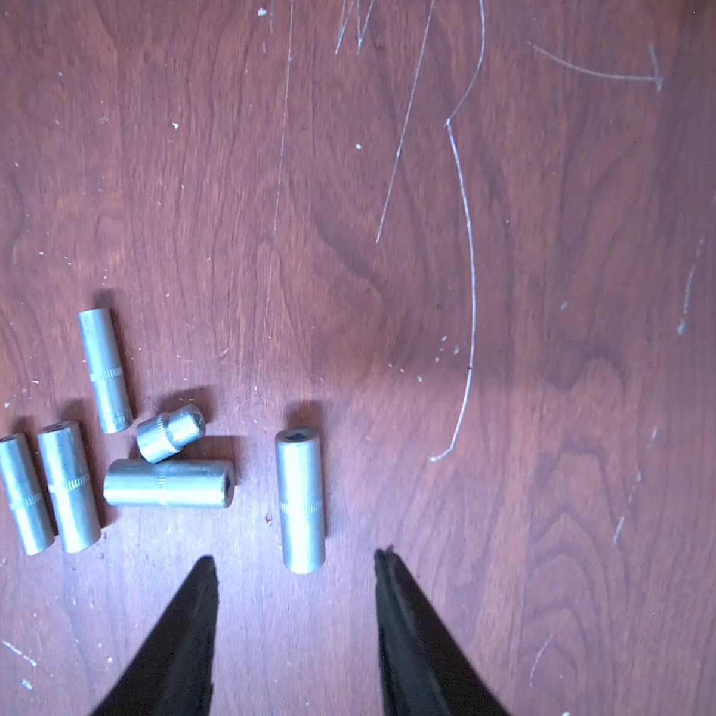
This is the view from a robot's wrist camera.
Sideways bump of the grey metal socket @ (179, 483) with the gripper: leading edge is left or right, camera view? Left
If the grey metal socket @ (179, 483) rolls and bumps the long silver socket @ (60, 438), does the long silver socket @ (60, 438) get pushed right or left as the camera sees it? Left
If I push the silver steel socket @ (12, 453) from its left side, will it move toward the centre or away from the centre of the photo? Toward the centre
